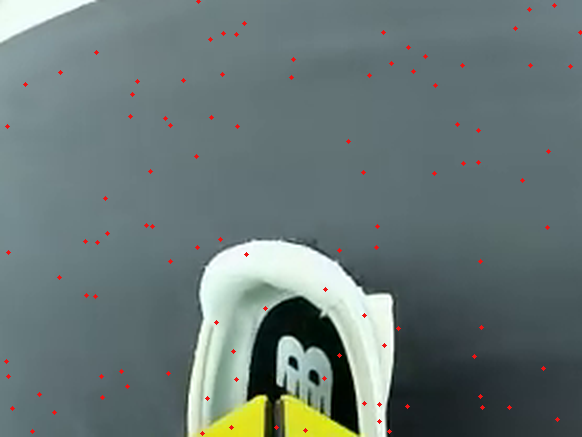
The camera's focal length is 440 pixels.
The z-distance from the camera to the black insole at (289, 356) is 7.7 inches.
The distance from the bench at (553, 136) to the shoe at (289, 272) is 8.7 inches.
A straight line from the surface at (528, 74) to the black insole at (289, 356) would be 9.9 inches long.
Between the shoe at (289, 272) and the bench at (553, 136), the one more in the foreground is the shoe.
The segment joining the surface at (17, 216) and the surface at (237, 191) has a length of 8.0 inches.
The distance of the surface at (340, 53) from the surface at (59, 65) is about 10.9 inches.
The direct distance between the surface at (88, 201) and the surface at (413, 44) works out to 10.7 inches.
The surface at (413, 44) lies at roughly 11.8 inches from the camera.
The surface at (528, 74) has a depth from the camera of 10.8 inches.
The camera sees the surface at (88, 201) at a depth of 12.4 inches.
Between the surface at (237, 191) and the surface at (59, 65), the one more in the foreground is the surface at (237, 191).
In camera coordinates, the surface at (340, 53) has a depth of 12.2 inches.
